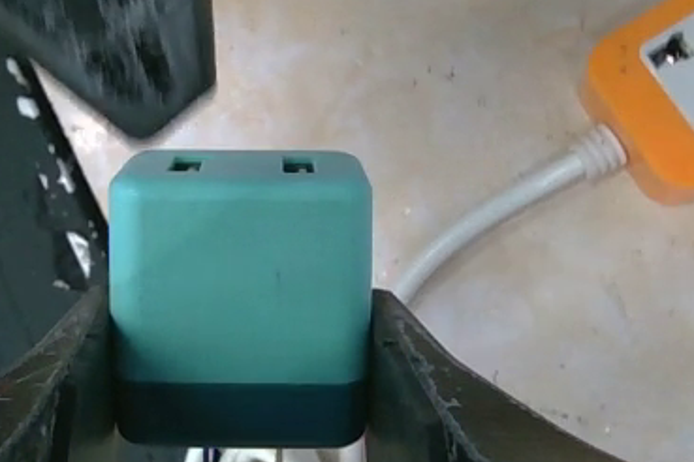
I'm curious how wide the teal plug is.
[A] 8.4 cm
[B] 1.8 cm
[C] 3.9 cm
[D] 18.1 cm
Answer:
C
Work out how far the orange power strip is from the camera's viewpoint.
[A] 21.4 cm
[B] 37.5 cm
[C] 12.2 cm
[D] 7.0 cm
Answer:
A
